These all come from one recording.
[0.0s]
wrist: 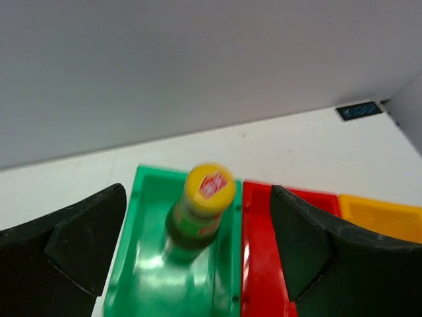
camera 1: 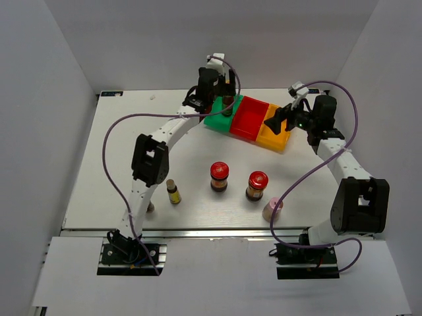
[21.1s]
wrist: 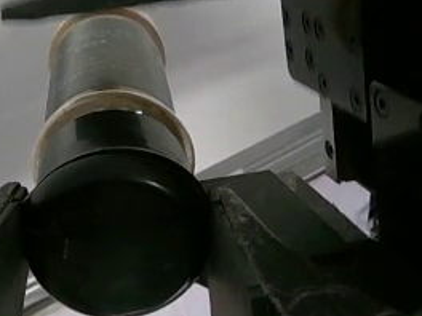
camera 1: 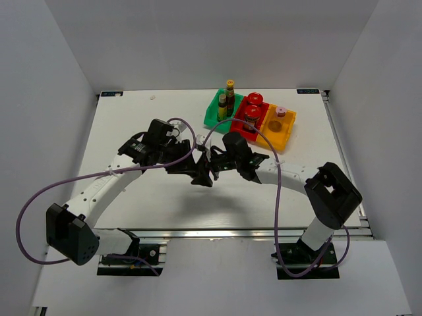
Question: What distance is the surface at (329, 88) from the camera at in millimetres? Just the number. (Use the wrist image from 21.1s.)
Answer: 173

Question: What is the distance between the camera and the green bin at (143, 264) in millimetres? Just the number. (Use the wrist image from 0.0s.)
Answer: 303

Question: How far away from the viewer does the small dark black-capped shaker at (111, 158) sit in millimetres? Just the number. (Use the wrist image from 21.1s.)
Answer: 125

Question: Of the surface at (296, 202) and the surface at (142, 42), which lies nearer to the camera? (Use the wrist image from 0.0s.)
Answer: surface at (296, 202)

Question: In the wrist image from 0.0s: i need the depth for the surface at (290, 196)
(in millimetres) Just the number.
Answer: 119

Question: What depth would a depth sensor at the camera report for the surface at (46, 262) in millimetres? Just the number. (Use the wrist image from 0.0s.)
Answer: 78

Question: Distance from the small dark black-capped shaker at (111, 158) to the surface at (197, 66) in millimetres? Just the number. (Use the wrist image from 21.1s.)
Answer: 247

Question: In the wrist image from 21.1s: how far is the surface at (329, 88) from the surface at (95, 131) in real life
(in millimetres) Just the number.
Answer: 70

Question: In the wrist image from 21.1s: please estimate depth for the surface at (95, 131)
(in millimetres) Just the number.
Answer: 135

